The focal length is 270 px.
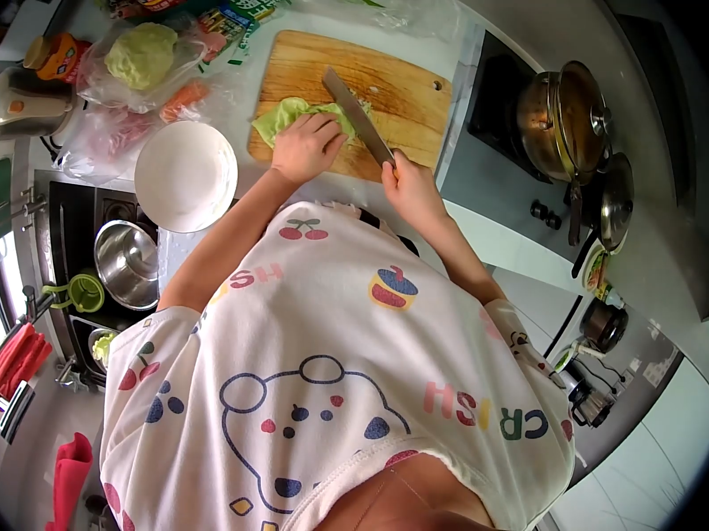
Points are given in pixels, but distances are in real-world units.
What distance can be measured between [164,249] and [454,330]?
1.736 feet

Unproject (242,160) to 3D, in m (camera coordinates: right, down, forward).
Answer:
(-0.193, -0.185, 0.421)

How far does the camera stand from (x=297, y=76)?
14.64 inches

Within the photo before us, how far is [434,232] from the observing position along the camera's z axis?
359mm

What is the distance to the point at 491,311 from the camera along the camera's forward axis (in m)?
0.316

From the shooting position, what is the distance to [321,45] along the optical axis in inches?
14.07

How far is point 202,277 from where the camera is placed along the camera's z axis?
0.296 m

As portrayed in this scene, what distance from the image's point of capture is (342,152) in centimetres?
44.9

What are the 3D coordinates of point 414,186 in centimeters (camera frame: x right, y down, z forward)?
(8.2, -10.6, 35.2)

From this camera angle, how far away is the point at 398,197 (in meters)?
0.369

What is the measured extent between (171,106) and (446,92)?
1.653 ft

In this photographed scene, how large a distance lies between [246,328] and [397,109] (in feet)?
1.487

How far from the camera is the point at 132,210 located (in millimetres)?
571

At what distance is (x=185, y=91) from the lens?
0.311m

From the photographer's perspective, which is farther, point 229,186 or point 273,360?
point 229,186

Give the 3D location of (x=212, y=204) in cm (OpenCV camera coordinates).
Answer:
(-24.9, -10.8, 42.7)

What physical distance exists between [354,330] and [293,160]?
0.281 metres

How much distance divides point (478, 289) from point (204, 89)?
516 millimetres

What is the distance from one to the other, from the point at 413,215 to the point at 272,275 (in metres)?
0.219
